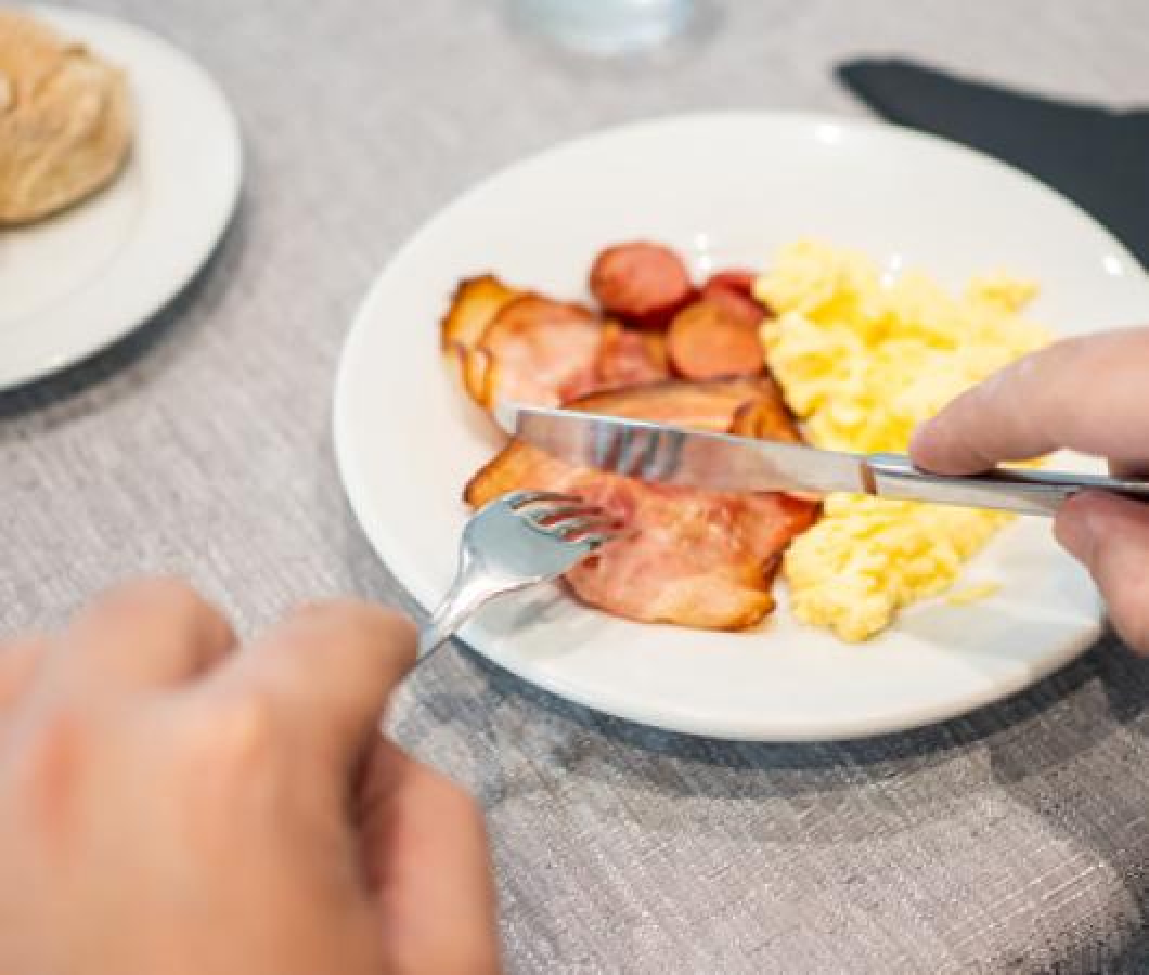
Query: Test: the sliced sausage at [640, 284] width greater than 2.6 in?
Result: No
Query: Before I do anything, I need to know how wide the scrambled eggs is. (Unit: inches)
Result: About 3.5 in
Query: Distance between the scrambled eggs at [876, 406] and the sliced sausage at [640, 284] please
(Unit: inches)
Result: About 3.8 in
